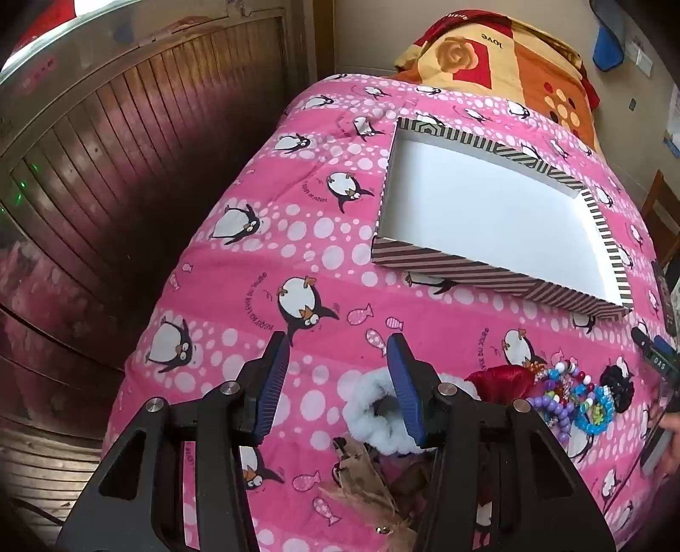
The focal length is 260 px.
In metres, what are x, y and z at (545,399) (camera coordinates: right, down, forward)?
(0.162, 0.094, 0.139)

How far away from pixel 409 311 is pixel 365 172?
6.87 inches

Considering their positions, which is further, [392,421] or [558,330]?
[558,330]

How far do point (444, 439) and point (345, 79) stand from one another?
1.869 ft

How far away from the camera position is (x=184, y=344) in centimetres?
18.2

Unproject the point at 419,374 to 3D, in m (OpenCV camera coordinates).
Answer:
(0.030, 0.035, 0.087)

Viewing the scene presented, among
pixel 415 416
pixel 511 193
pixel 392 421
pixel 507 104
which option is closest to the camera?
pixel 415 416

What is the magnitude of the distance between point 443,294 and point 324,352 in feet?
0.357

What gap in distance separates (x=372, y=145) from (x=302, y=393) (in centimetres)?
30.6

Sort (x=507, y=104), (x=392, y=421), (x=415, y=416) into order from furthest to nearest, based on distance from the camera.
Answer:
(x=507, y=104)
(x=392, y=421)
(x=415, y=416)

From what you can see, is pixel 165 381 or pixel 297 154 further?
pixel 297 154

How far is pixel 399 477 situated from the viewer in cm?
12.8

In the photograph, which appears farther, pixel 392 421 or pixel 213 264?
pixel 213 264

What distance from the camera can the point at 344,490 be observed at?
0.114 metres

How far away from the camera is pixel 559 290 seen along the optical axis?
17.0 cm

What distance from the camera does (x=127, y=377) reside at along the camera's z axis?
0.166 meters

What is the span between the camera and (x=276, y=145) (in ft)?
1.006

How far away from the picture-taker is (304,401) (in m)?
0.168

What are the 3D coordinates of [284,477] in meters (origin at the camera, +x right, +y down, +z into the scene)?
(-0.035, 0.137, 0.139)

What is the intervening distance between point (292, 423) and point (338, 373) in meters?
0.050

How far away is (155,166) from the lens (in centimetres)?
27.4

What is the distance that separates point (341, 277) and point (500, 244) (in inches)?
6.76

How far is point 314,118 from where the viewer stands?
34.0 centimetres
